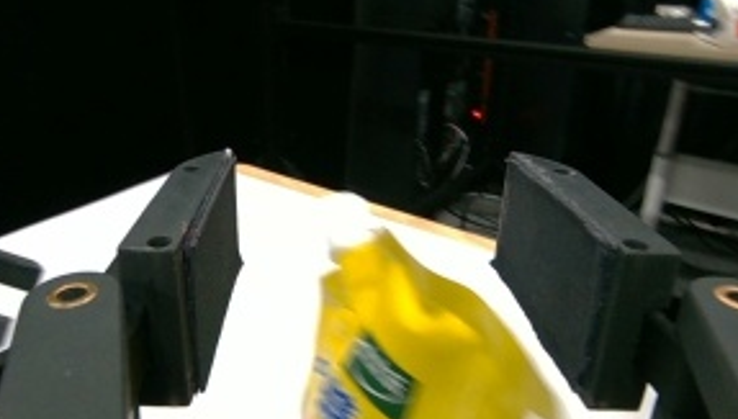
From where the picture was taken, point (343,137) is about 166.4 centimeters away.
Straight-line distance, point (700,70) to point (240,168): 76.7 centimeters.
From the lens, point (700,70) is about 95.3 centimeters away.
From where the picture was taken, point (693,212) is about 181.1 centimeters away.
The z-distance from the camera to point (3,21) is 105.0 centimeters.
